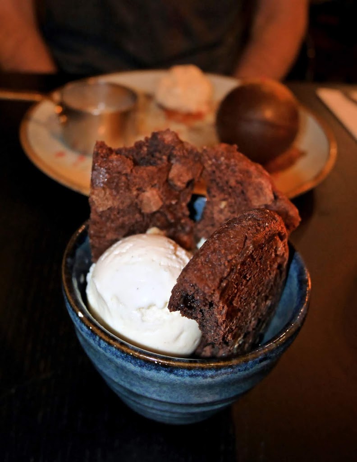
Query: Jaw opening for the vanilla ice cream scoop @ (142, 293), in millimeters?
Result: around 53mm
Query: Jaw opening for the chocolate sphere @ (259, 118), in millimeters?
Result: around 67mm
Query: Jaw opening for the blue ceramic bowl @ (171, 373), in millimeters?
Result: around 98mm
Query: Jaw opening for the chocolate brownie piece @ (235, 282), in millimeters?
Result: around 43mm
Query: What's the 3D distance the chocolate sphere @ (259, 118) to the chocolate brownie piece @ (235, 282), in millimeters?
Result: around 255mm
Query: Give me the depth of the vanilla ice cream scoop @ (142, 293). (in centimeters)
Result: around 30.8cm
